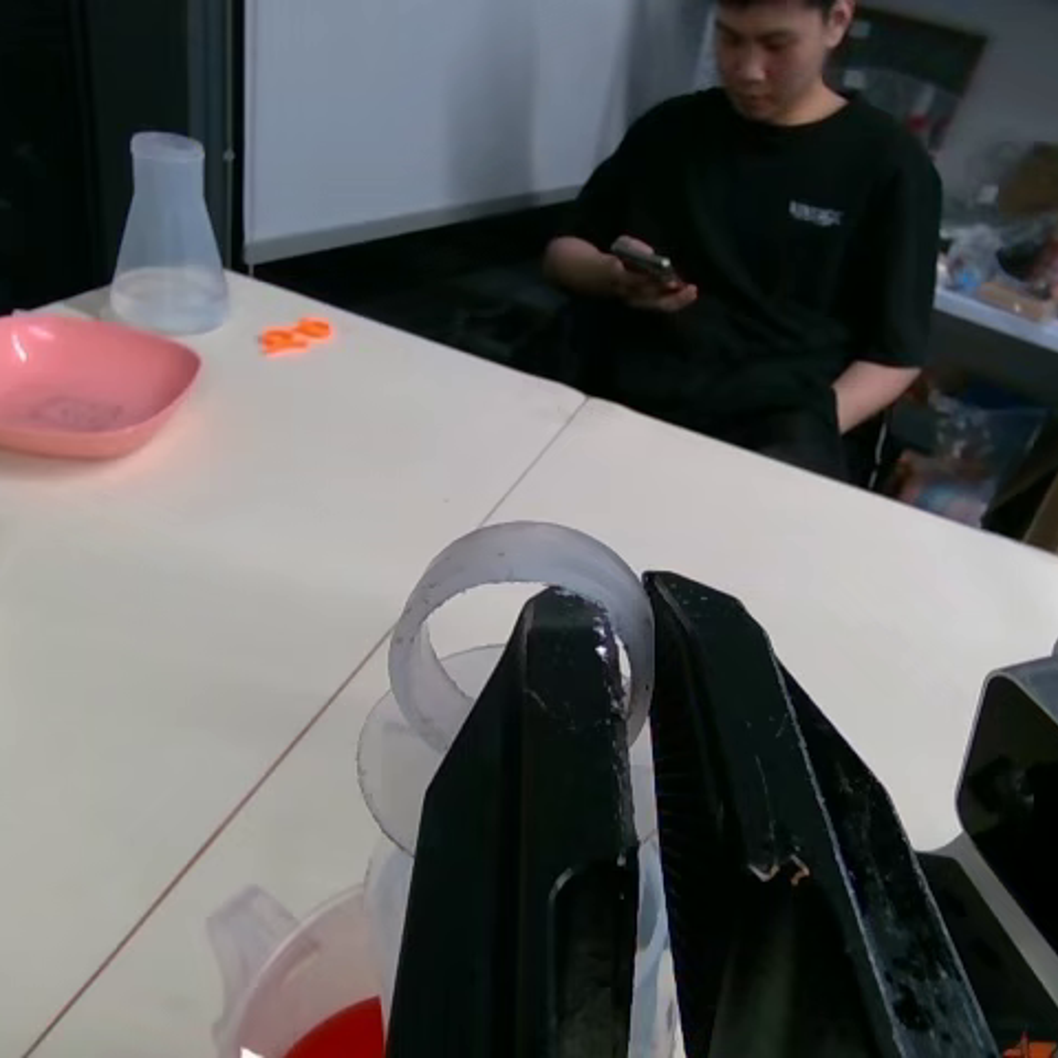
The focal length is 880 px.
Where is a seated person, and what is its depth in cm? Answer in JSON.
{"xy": [774, 223], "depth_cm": 112.6}
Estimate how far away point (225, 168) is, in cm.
97.6
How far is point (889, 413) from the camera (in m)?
1.181
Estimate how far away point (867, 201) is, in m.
1.102
